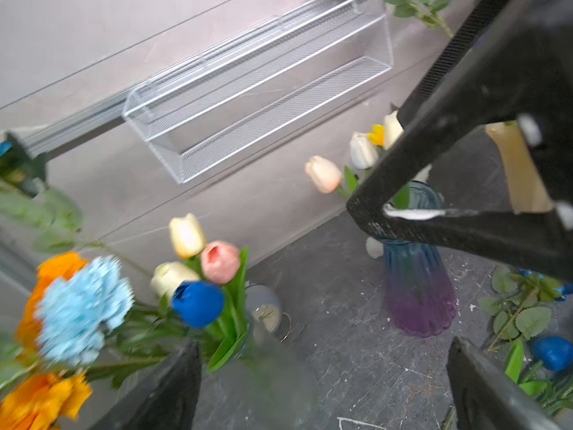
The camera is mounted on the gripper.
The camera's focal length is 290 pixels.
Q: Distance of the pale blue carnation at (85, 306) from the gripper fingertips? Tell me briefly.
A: Close to 203 millimetres.
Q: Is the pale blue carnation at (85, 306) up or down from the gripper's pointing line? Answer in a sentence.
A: It's down in the gripper's frame.
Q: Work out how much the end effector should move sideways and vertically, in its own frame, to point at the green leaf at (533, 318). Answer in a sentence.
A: Aligning the claw with the green leaf at (533, 318) in the gripper frame takes 291 millimetres to the right and 238 millimetres down.
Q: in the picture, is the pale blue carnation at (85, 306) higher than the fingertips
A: Yes.
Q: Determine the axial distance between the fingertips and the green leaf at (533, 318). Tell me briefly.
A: About 225 millimetres, forward only.
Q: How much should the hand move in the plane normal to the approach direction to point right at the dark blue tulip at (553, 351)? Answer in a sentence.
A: You'd move 287 millimetres to the right and 239 millimetres down.
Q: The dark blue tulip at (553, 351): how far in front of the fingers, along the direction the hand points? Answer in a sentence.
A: It's 178 millimetres.
